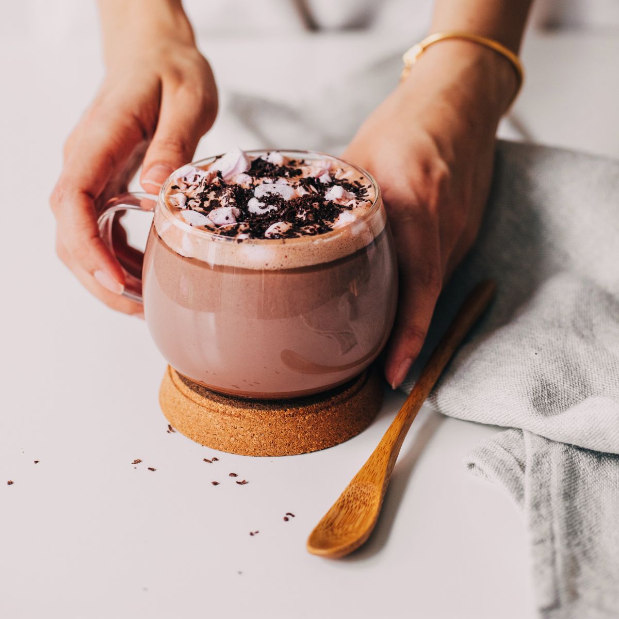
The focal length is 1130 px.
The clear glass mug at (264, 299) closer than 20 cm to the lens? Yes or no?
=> No
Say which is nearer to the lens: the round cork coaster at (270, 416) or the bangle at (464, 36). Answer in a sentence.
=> From the camera's viewpoint, the closer of the round cork coaster at (270, 416) and the bangle at (464, 36) is the round cork coaster.
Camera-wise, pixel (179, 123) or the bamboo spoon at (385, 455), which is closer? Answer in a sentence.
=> Depth-wise, of pixel (179, 123) and the bamboo spoon at (385, 455), the nearer is the bamboo spoon at (385, 455).
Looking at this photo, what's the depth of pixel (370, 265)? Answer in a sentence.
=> Relative to the camera, pixel (370, 265) sits at a depth of 43.9 cm.
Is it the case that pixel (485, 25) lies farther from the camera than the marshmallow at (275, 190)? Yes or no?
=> Yes
